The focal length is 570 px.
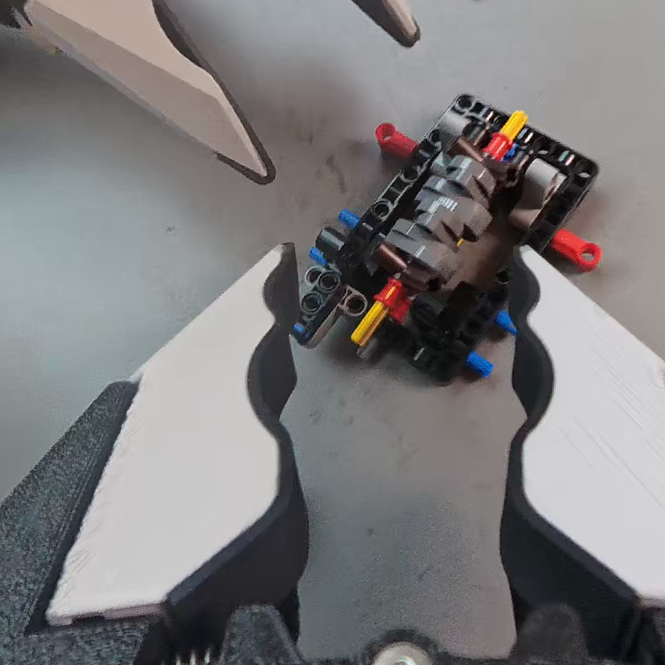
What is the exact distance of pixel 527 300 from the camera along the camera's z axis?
0.392ft

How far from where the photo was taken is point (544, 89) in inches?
7.76

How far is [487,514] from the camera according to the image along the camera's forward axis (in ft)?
0.544

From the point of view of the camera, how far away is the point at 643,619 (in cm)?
5.9

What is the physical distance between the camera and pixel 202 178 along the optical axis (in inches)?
8.68
